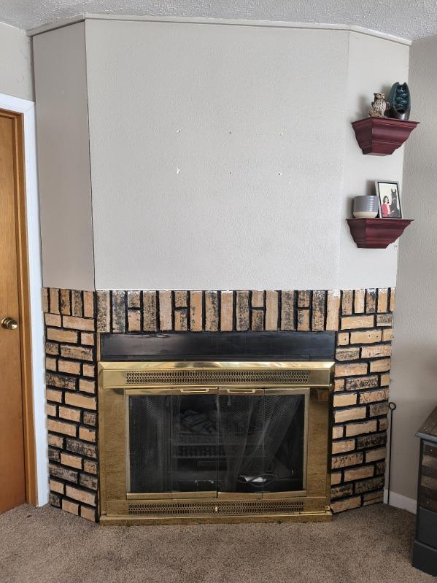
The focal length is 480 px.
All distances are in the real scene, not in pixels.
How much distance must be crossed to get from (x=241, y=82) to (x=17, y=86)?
3.39ft

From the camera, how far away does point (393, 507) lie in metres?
2.42

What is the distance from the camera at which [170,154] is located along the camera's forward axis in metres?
2.11

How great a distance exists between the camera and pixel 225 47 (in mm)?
2070

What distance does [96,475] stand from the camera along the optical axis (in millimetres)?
2279

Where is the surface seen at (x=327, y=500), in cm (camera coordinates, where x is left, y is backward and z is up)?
(-53, -231, -102)

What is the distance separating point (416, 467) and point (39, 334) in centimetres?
200

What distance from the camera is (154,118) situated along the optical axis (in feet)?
6.87

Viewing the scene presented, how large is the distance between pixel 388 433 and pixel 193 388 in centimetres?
105

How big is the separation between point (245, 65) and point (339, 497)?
2083 millimetres

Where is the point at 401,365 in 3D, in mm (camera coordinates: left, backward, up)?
(-918, -2381, -373)

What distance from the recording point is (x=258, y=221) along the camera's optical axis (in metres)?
2.17

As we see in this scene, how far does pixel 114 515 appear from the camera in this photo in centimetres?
228

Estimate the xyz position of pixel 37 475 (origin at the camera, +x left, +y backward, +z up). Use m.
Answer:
(0.92, -2.40, -0.93)

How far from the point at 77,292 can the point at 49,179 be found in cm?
55

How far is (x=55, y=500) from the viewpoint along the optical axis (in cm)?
241

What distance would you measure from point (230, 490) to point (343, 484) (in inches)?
22.3

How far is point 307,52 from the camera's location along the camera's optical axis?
210 centimetres
